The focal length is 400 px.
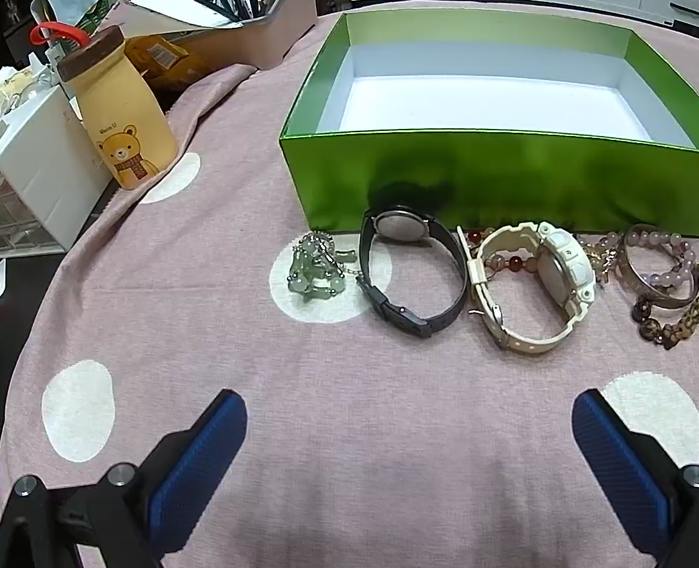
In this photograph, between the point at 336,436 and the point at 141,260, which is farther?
the point at 141,260

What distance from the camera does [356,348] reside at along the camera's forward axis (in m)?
0.200

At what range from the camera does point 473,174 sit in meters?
0.190

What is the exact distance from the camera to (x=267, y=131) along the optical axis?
326 mm

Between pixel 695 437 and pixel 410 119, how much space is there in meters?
0.299

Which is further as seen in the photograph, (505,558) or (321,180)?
(321,180)

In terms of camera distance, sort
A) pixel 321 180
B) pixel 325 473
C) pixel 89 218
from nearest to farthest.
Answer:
1. pixel 325 473
2. pixel 321 180
3. pixel 89 218

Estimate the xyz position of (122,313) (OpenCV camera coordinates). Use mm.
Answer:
(-158, 20, 240)

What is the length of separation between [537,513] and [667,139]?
289 mm

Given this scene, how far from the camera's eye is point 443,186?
0.199 meters

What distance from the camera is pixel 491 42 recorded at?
294mm

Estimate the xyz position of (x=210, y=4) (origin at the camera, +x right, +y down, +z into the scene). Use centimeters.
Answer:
(-15.9, -28.8, 32.3)

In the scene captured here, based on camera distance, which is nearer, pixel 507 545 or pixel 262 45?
pixel 507 545

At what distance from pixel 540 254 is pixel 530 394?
0.229 ft

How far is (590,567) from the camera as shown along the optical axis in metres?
0.116

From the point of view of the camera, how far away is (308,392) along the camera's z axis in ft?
0.625

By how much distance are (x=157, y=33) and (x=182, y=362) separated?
13.09 inches

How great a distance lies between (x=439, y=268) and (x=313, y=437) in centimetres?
11.3

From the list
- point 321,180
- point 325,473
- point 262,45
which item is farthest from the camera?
point 262,45

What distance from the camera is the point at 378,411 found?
0.589 ft

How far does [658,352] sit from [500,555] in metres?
0.134

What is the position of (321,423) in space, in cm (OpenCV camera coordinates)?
(-1.5, 6.6, 18.1)

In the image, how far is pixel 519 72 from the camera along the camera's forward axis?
0.314m
